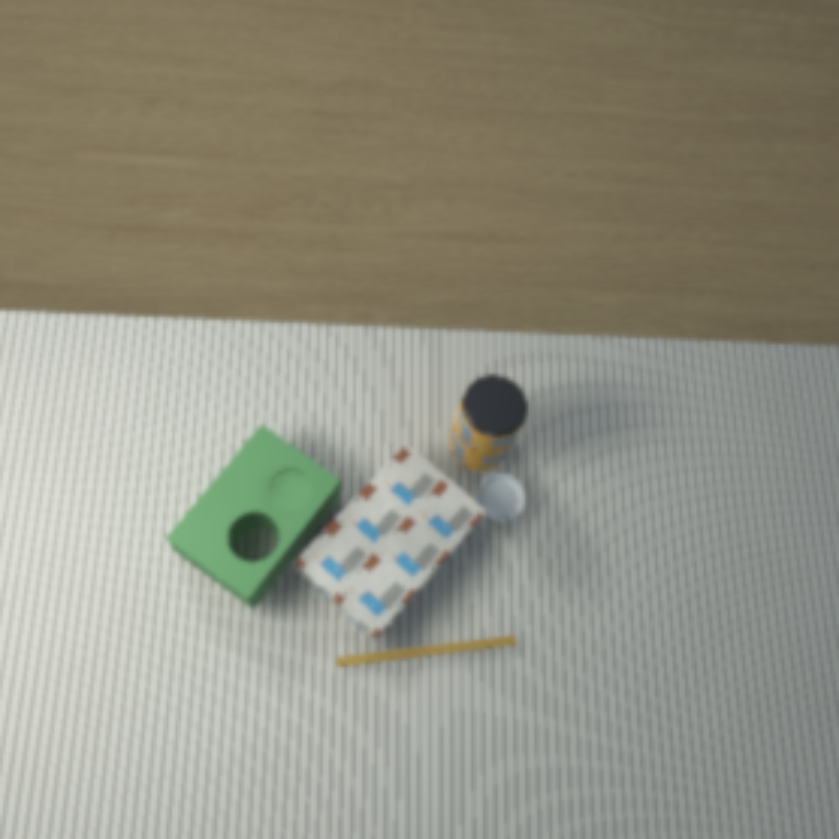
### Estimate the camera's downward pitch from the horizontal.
about 69 degrees

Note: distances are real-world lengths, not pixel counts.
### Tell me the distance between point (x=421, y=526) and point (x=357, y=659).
about 15 centimetres

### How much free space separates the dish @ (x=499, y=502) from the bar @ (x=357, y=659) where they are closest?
about 12 centimetres

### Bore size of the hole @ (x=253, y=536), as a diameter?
about 5 centimetres

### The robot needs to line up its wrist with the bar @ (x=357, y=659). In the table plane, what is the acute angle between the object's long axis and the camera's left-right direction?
about 7 degrees

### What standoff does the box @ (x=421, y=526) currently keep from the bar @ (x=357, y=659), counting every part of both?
about 1 centimetre

